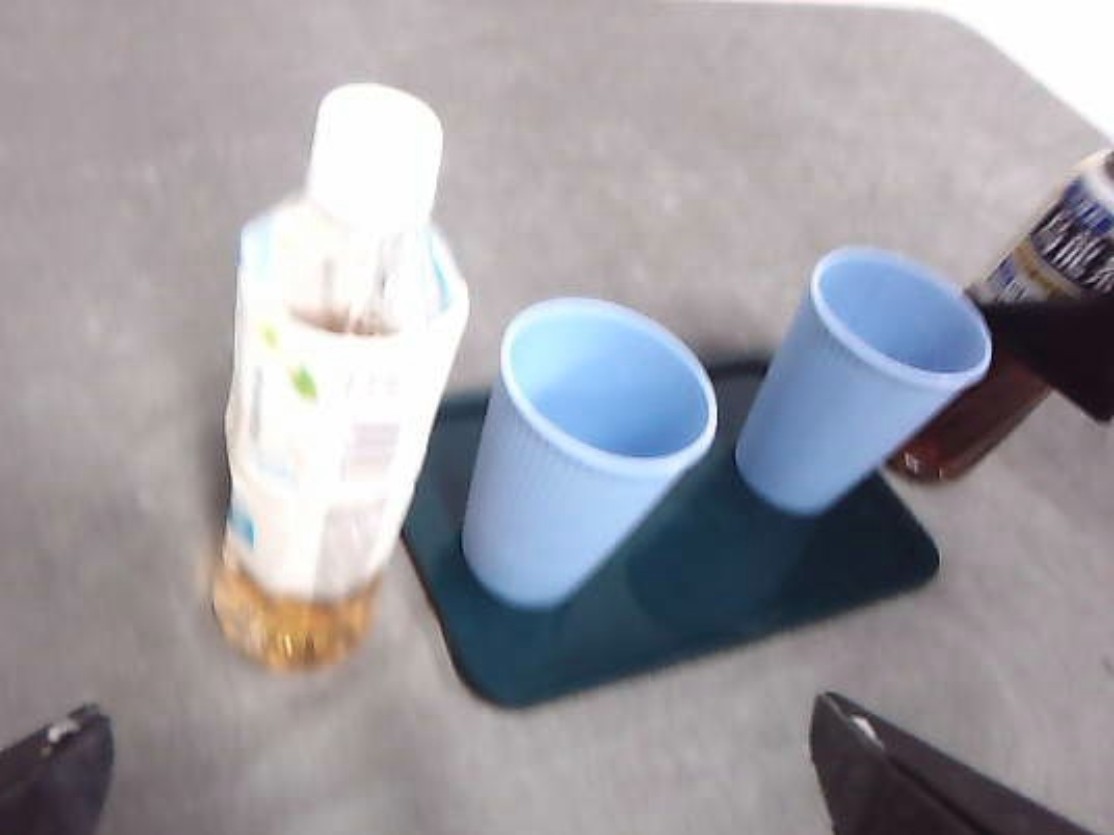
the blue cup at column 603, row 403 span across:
2.8 inches
